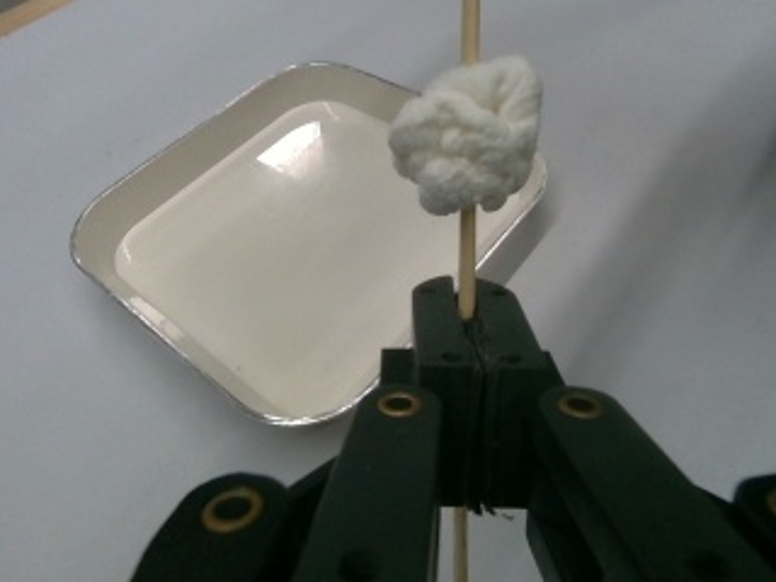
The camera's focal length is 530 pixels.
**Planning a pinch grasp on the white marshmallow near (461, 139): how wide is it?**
around 1.0 inches

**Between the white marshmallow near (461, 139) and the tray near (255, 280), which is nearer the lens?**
the white marshmallow

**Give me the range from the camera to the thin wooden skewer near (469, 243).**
around 3.9 inches

